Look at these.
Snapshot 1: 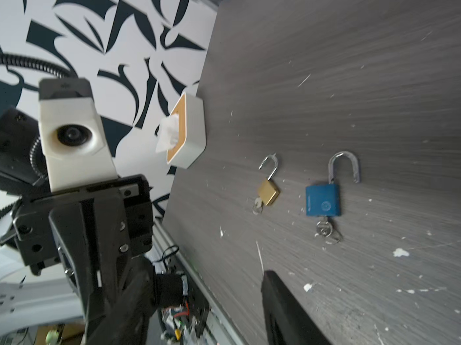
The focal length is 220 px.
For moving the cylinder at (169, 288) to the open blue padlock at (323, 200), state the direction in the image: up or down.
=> up
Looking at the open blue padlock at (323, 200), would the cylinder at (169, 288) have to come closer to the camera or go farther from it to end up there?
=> closer
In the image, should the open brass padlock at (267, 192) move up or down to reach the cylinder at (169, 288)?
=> down
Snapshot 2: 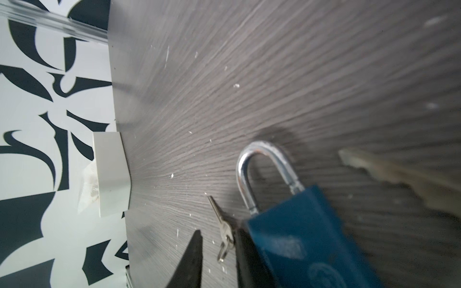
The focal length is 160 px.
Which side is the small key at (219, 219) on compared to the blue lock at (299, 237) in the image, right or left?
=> left
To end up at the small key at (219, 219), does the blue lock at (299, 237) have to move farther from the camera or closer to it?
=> farther
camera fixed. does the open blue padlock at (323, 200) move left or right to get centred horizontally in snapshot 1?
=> left
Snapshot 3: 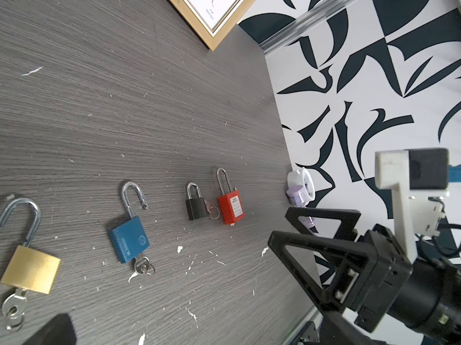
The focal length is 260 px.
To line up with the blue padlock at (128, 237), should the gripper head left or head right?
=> left
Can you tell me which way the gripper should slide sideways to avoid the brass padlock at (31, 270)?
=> right
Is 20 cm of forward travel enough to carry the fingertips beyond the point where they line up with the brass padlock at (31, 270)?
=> Yes.
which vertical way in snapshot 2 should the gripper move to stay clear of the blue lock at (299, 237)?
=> down
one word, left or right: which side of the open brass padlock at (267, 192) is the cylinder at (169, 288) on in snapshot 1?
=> left
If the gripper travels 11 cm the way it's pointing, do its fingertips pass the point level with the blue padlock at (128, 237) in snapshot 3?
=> No.
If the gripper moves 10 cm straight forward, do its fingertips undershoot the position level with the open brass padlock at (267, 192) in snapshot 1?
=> Yes.
